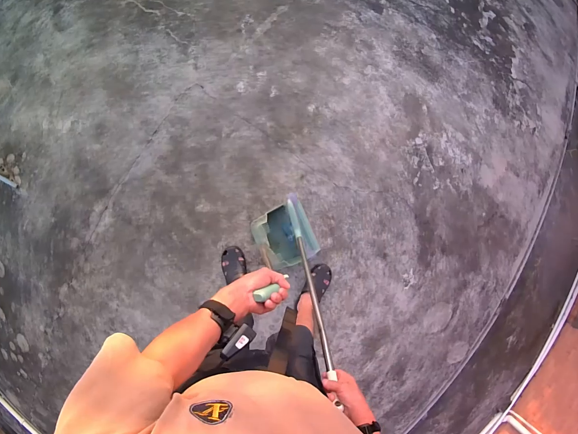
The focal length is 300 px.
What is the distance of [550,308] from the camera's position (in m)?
1.356

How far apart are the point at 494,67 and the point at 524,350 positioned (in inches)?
68.87

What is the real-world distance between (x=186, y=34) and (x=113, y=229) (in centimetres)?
94.9

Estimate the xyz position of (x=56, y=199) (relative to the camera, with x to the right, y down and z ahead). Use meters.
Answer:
(-1.103, -0.089, 1.108)

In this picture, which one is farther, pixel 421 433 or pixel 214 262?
pixel 421 433

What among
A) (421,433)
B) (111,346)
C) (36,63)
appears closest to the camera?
(111,346)

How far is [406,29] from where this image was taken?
3.961ft

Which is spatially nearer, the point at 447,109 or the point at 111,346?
the point at 111,346

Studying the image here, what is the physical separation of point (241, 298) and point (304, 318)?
21.04 inches

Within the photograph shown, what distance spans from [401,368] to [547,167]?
56.22 inches

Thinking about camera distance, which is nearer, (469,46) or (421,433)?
(469,46)

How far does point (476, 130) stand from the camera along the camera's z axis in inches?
49.80

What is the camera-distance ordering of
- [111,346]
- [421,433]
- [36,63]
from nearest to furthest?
[111,346] < [36,63] < [421,433]

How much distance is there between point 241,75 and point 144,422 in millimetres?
1270

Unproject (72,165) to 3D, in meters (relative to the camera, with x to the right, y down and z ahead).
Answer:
(-0.997, -0.242, 1.107)

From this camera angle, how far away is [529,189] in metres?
1.284

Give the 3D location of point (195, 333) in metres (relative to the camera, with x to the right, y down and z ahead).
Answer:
(-0.136, 0.169, 0.399)

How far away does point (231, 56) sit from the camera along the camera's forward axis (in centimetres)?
117.1

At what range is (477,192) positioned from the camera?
1.284 m

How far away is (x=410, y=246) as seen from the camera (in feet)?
4.183

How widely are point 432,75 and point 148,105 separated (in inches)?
53.01

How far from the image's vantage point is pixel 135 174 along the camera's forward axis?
3.835ft

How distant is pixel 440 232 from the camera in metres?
1.287
